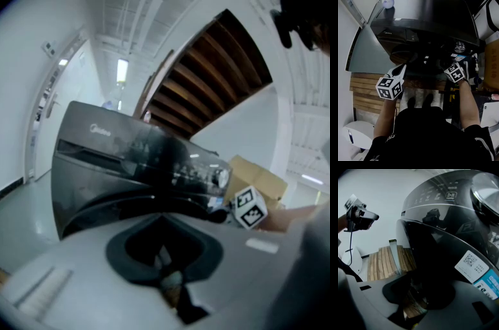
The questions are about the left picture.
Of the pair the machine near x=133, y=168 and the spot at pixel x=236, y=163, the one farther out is the spot at pixel x=236, y=163.
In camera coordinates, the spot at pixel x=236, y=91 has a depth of 1205 mm.
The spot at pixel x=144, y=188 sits 220 mm from the camera.
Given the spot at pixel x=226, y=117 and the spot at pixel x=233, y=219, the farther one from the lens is the spot at pixel x=226, y=117.
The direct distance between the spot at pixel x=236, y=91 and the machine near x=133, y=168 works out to 2048 mm.
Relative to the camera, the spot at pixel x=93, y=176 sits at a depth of 177 mm.
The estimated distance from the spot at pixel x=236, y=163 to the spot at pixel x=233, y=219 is 770 mm.
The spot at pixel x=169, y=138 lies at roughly 222 mm from the camera.
